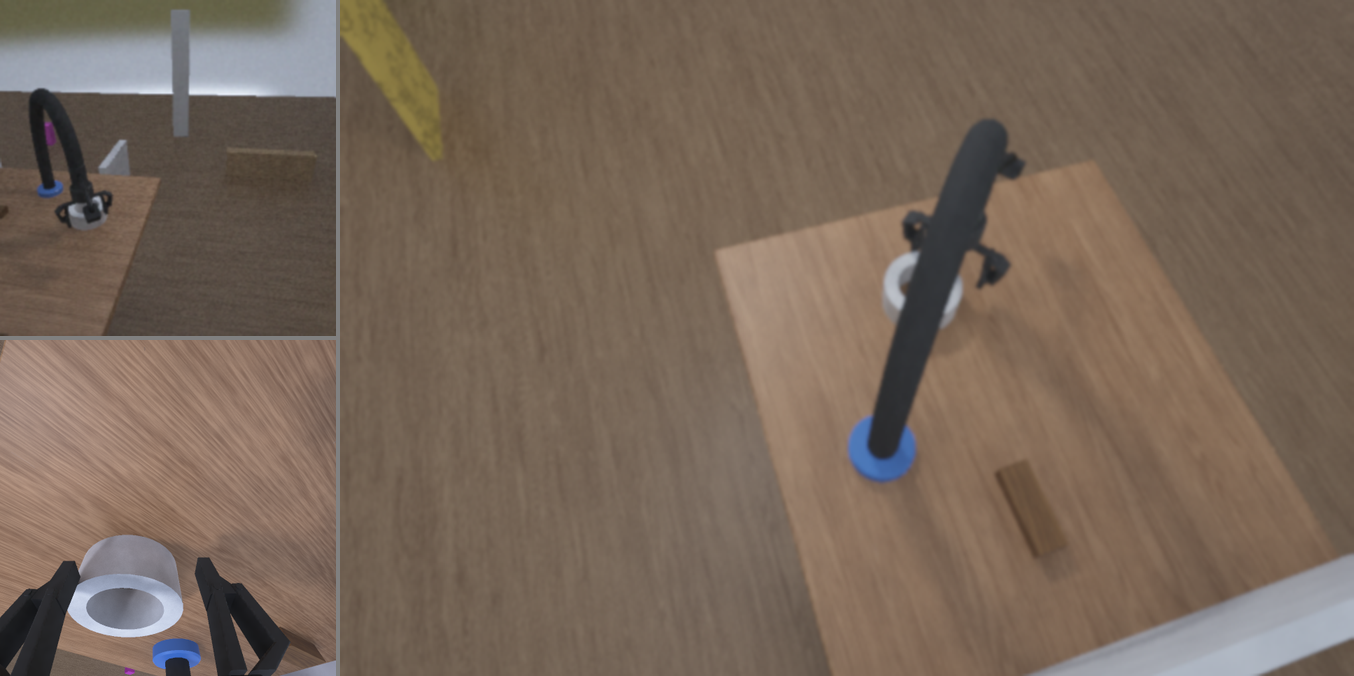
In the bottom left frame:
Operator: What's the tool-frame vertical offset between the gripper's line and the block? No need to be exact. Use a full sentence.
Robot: From the hand camera's perspective, the block is offset from the gripper centerline by 22 centimetres down.
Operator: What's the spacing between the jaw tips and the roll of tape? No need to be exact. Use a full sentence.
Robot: From the end effector fingertips to the roll of tape it is 9 centimetres.
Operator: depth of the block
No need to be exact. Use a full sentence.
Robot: The block appears at a camera distance of 27 centimetres.
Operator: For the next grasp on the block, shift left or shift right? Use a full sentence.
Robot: To center on the block, the arm must translate right.
